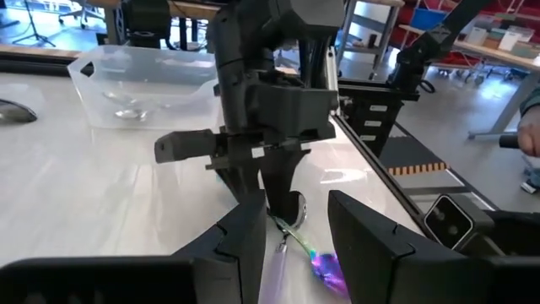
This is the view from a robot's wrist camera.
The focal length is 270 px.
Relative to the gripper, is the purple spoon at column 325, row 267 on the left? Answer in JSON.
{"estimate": false}

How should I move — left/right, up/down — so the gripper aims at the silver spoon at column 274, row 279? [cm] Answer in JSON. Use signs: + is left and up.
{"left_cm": 0.9, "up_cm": -13.2}

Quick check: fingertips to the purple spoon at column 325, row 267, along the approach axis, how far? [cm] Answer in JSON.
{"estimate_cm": 10.6}

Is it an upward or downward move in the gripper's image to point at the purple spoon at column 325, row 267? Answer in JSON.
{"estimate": "down"}

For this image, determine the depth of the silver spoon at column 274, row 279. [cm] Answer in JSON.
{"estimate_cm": 24.2}

